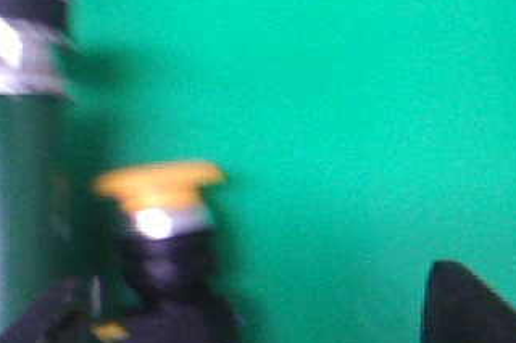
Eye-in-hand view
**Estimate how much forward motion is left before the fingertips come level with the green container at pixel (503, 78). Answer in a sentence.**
The fingertips would come level with the green container at pixel (503, 78) after a forward move of 170mm.

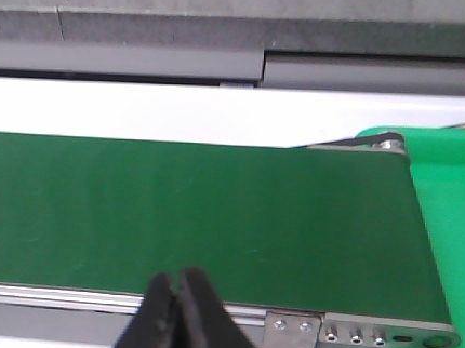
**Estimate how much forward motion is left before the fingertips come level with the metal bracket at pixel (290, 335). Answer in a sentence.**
The fingertips would come level with the metal bracket at pixel (290, 335) after a forward move of 176mm.

